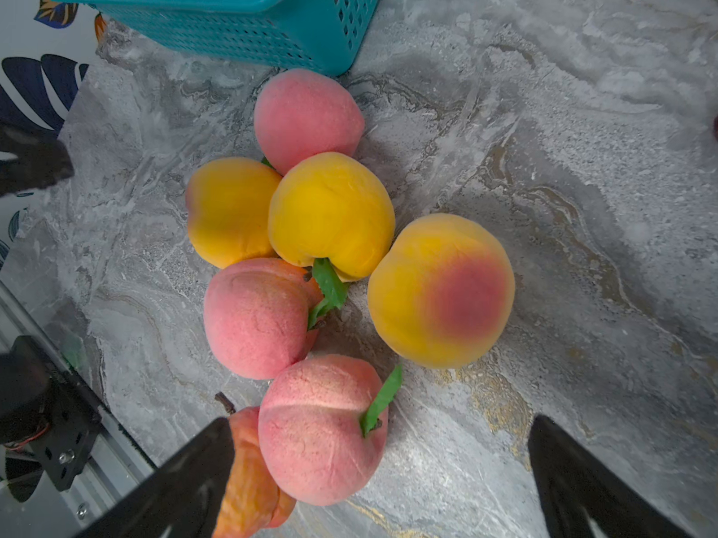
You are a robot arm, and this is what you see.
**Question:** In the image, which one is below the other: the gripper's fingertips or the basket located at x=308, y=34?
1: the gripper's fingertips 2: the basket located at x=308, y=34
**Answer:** 1: the gripper's fingertips

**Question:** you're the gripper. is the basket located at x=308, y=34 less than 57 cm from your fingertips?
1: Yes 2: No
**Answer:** 1: Yes

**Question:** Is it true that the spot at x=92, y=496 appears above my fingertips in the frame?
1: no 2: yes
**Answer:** 1: no

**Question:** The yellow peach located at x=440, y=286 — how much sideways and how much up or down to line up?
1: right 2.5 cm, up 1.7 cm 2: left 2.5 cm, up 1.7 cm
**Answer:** 1: right 2.5 cm, up 1.7 cm

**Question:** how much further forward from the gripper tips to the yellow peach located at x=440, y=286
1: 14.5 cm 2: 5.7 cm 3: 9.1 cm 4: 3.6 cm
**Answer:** 2: 5.7 cm

